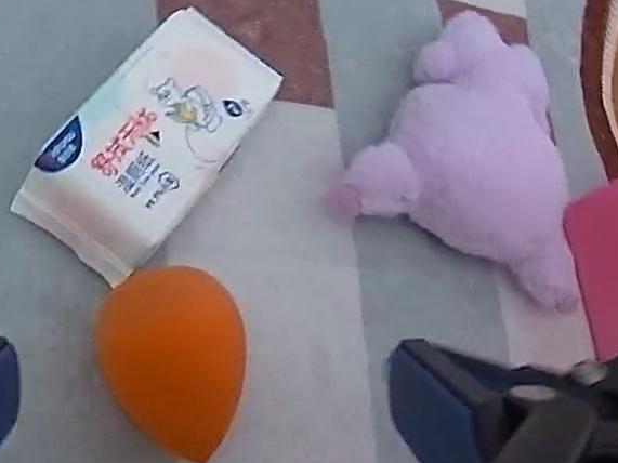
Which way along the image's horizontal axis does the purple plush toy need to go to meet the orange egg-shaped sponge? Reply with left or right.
Left.
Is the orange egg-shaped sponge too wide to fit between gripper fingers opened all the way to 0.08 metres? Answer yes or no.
No.
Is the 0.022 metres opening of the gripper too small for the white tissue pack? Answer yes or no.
Yes.
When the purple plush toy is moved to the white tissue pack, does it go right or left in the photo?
Left.
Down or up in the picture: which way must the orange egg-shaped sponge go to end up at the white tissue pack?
Up.
